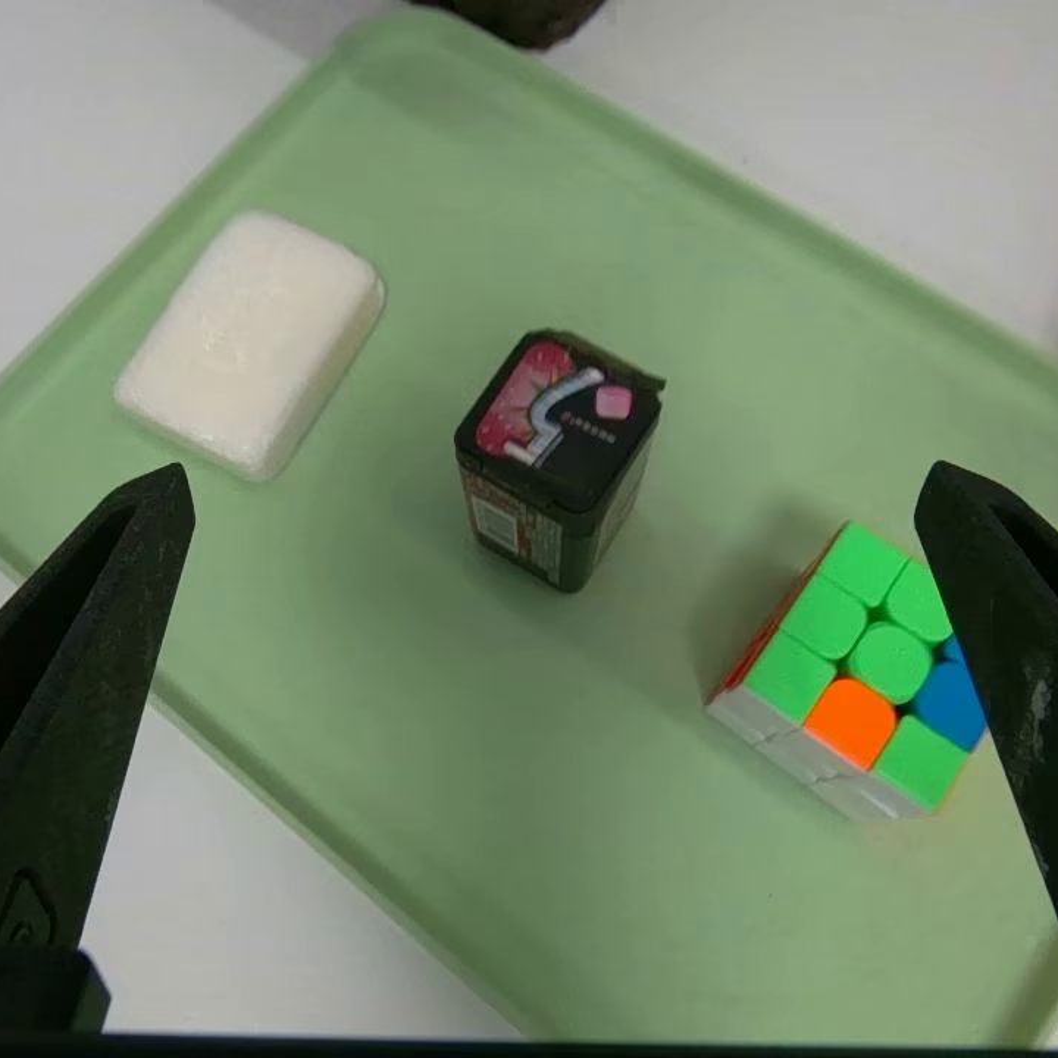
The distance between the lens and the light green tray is 290 mm.
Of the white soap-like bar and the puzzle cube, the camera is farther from the white soap-like bar.
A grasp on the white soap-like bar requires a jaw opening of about 63 mm.
